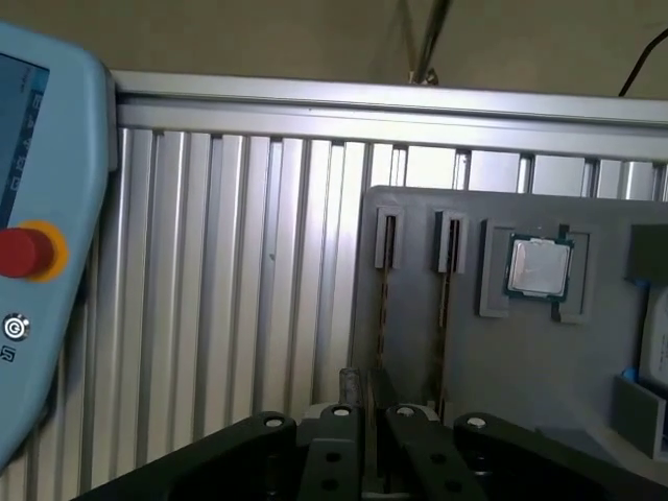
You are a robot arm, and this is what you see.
Does the ram at (380, 308) fall at a range of less than 0.1 m from the camera?
1) No 2) Yes
Answer:
1
distance from camera to the point at (647, 338)?
1) 0.238 m 2) 0.377 m
Answer:
1
What is the range offset of the point at (261, 40) behind the point at (89, 225)?
1) 2.393 m 2) 1.654 m 3) 1.143 m 4) 0.790 m
Answer:
4
What distance separates the point at (21, 168) from the camera?
1) 0.403 m 2) 0.150 m 3) 0.660 m 4) 0.246 m
Answer:
4
Could you tell me how far apart the ram at (380, 308) and the point at (339, 46) really are?
1) 0.941 m 2) 1.668 m
Answer:
1
Check which of the point at (339, 46) and the point at (243, 344) is farther from the camera.
1) the point at (243, 344) 2) the point at (339, 46)
Answer:
2
